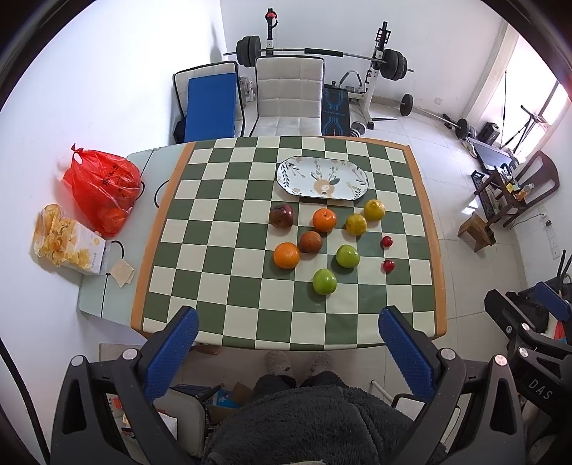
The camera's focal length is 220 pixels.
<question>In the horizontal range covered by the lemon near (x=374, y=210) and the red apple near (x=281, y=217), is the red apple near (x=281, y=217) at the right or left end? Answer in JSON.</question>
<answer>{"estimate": "left"}</answer>
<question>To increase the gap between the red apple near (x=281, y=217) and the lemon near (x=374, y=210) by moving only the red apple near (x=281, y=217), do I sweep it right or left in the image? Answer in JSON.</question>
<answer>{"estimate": "left"}</answer>
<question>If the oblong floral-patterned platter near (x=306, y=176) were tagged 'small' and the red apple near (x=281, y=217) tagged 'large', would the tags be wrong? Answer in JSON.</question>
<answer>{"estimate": "yes"}</answer>
